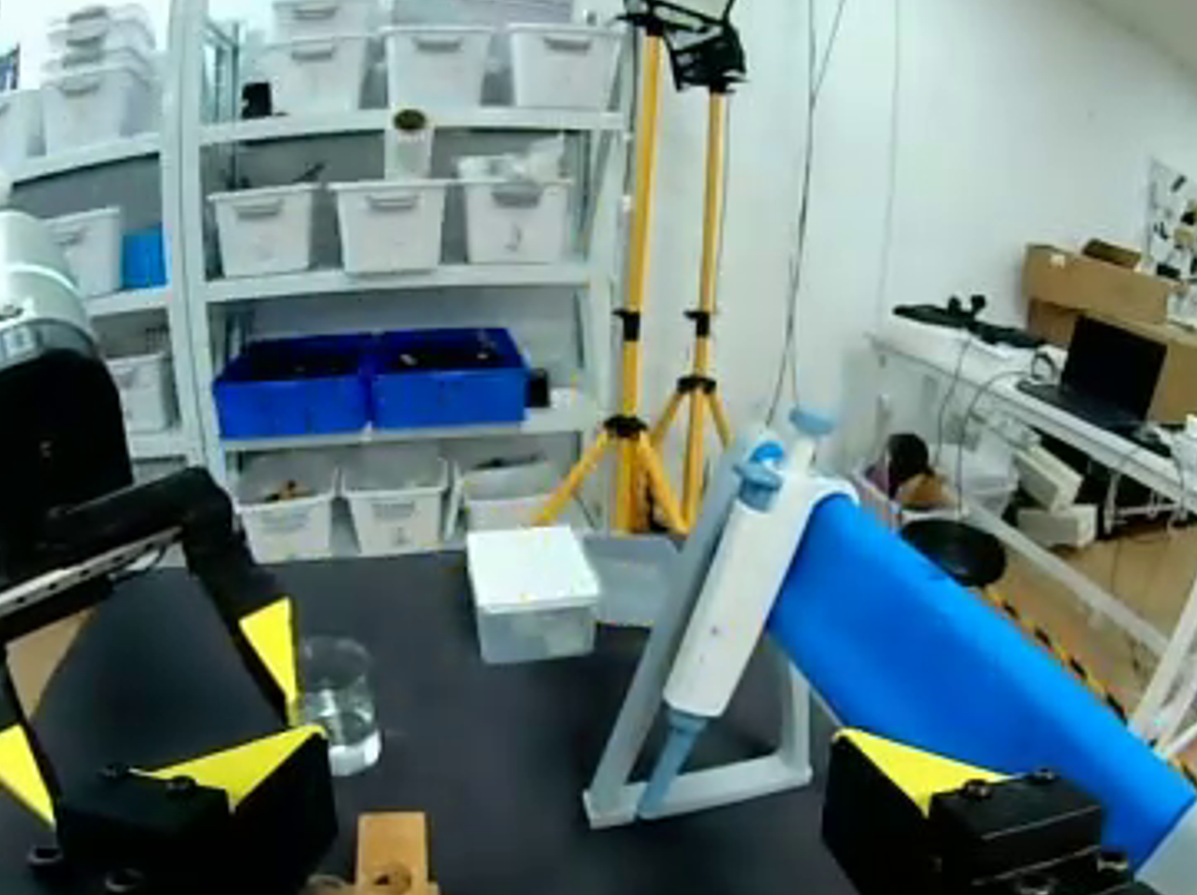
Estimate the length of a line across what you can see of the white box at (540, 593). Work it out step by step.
True size: about 11.2 cm
Opposite edges: (471, 600), (603, 587)
Apparent size = sqrt((603 - 471)^2 + (600 - 587)^2) = 133 px
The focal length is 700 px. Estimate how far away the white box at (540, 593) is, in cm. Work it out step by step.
Depth = focal length * true size / apparent size = 700 * 11.2 / 133 = 58.9 cm
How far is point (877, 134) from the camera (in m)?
2.315
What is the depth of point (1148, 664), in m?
1.687
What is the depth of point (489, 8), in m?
1.867
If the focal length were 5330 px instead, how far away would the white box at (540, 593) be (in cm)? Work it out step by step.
Depth = focal length * true size / apparent size = 5330 * 11.2 / 133 = 448.8 cm
